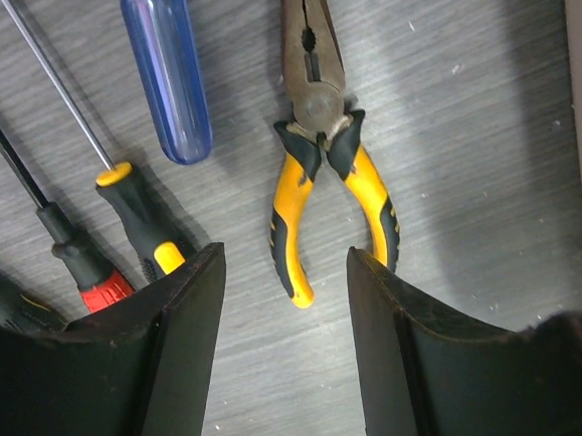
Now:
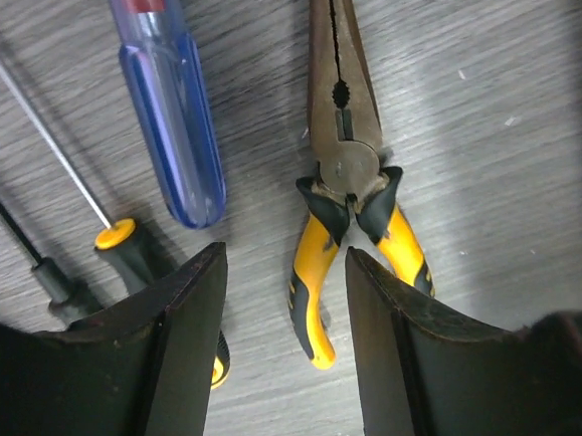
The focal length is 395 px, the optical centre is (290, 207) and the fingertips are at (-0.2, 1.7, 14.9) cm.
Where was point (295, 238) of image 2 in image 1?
[275, 180]
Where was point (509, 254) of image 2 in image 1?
[464, 196]
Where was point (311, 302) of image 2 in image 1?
[289, 238]
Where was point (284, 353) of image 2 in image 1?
[268, 299]
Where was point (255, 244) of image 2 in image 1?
[239, 188]
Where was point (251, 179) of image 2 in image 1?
[234, 124]
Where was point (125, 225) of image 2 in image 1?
[122, 167]
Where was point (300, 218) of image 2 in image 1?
[278, 162]
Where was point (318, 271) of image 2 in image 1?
[295, 206]
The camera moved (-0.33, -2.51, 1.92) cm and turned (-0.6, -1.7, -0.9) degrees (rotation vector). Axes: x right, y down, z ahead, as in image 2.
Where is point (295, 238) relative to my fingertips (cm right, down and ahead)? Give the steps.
In image 1: (275, 180)
Lens distortion: small
With the camera's turn undone = (275, 180) rotated by (0.6, 1.7, 0.9) degrees = (287, 176)
Disparity in y = 176 - 238 = -62 px
Pixels from centre = 176 - 207 = -31 px
Depth = (focal length * move down - pixels from centre * move ahead) / disparity = (395 * (-2.51) - (-31) * 1.92) / (-62) = (-991.45 - (-59.52)) / (-62) = -931.93 / (-62) = 15.0 cm
Right of the camera = (x - centre x) * depth / focal length = (295 - 290) * 15.0 / 395 = 0.2 cm
Down from the camera = (y - centre y) * depth / focal length = (238 - 207) * 15.0 / 395 = 1.2 cm
Offset = (right, down, depth) - fingertips = (0.2, 1.2, 15.0) - (-0.2, 1.7, 14.9) = (0.4, -0.5, 0.1) cm
Between the fingers? yes
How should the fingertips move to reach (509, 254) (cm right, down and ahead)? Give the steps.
In image 1: (464, 196)
Lens distortion: small
With the camera's turn undone = (464, 196) rotated by (0.6, 1.7, 0.9) degrees = (478, 195)
Disparity in y = 195 - 254 = -59 px
Pixels from centre = 195 - 207 = -12 px
Depth = (focal length * move down - pixels from centre * move ahead) / disparity = (395 * (-2.51) - (-12) * 1.92) / (-59) = (-991.45 - (-23.04)) / (-59) = -968.41 / (-59) = 16.4 cm
Right of the camera = (x - centre x) * depth / focal length = (509 - 290) * 16.4 / 395 = 9.1 cm
Down from the camera = (y - centre y) * depth / focal length = (254 - 207) * 16.4 / 395 = 2.0 cm
Offset = (right, down, depth) - fingertips = (9.1, 2.0, 16.4) - (-0.2, 1.7, 14.9) = (9.3, 0.3, 1.5) cm
Between the fingers? no
